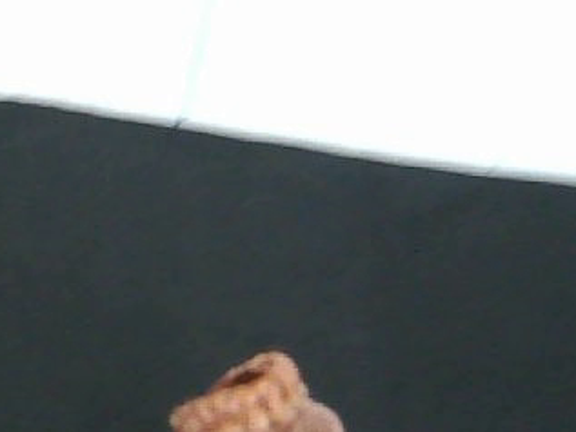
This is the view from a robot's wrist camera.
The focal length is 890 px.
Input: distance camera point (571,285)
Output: Approximately 0.998 m
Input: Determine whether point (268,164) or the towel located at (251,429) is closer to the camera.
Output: The towel located at (251,429)
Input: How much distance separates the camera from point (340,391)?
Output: Approximately 0.789 m
